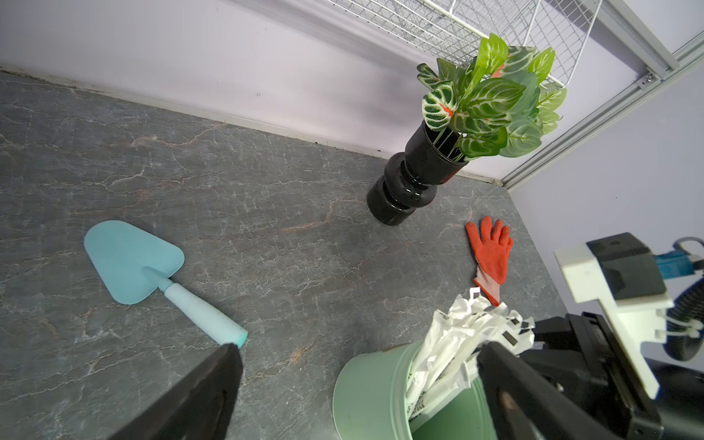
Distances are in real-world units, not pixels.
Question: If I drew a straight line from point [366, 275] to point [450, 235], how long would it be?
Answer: around 247 mm

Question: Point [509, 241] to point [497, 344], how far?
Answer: around 638 mm

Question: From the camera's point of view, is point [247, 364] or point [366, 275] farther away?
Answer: point [366, 275]

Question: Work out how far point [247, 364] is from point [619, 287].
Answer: around 347 mm

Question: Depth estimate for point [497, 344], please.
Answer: around 89 mm

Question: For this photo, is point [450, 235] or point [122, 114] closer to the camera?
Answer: point [122, 114]

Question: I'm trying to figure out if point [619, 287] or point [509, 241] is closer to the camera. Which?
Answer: point [619, 287]

